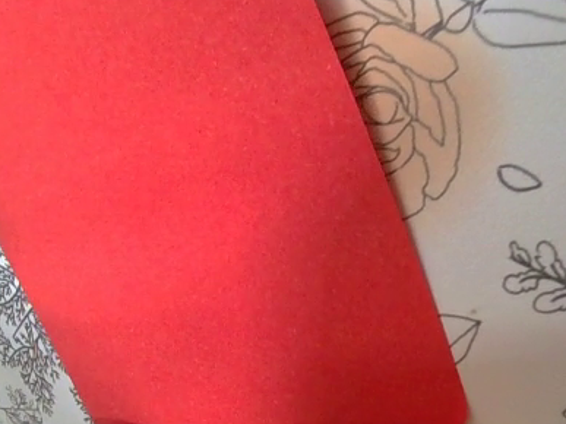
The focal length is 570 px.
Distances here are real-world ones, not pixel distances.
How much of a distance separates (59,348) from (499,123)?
112 mm

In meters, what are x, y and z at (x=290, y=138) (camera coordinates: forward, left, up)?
(0.079, -0.001, 0.010)

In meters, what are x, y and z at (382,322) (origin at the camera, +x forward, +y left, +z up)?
(0.076, -0.014, -0.015)

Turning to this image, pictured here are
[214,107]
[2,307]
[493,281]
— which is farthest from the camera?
[2,307]

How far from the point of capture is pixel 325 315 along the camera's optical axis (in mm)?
83

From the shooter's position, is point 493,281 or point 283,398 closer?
point 493,281

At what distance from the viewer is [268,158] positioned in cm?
8.2

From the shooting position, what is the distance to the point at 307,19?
72 mm

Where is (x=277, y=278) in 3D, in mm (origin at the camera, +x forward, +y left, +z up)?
(87, 1, -10)

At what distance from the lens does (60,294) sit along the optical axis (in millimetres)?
128

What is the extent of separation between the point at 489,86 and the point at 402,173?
1.4 centimetres

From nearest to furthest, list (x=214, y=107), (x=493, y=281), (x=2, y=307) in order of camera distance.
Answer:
(x=493, y=281)
(x=214, y=107)
(x=2, y=307)

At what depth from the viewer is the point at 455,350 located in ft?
0.231

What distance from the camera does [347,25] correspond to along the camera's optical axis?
0.227 ft

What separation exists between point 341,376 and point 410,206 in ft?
0.097

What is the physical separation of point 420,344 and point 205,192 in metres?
0.041

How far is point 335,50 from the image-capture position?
7.1 cm

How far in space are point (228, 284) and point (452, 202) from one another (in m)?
0.042

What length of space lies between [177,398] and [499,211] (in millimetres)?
75

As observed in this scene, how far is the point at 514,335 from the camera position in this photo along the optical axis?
0.065m

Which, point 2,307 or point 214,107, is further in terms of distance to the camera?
point 2,307

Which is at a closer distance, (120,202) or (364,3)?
(364,3)

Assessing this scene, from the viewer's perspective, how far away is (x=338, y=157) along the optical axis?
0.075m
